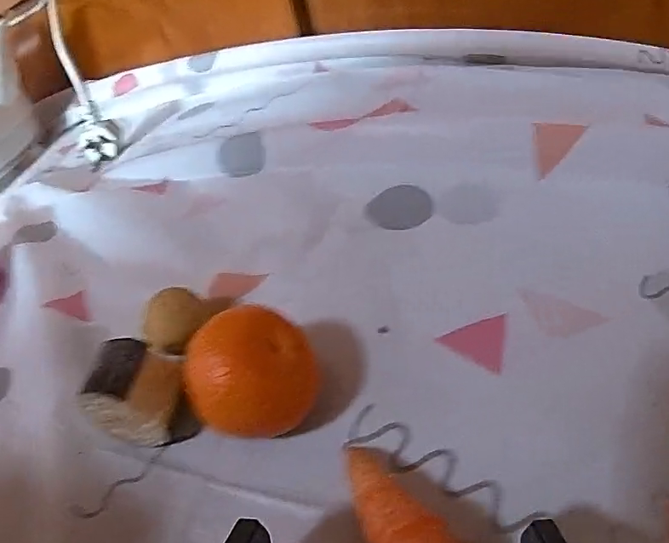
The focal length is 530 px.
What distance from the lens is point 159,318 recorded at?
0.591ft

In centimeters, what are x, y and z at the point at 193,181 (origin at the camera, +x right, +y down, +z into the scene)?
(-7.9, -5.2, 28.5)

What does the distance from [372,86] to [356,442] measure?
0.257 m

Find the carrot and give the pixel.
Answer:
(406, 533)

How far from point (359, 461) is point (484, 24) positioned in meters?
0.330

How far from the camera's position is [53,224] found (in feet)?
0.945

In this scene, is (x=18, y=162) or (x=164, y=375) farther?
(x=18, y=162)

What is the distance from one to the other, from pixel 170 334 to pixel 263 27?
322mm

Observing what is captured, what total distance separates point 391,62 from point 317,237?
0.199 m

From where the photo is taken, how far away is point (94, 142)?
361 mm

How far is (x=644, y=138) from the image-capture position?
20.2 centimetres

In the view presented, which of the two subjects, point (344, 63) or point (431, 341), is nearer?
point (431, 341)

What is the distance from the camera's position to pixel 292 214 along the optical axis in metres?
0.243

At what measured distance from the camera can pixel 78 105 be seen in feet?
1.507

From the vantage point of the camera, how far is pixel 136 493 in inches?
5.71

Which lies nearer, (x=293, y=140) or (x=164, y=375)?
(x=164, y=375)

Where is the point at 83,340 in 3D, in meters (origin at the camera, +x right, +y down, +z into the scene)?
(-0.108, 0.024, 0.206)

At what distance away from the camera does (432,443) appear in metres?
0.140
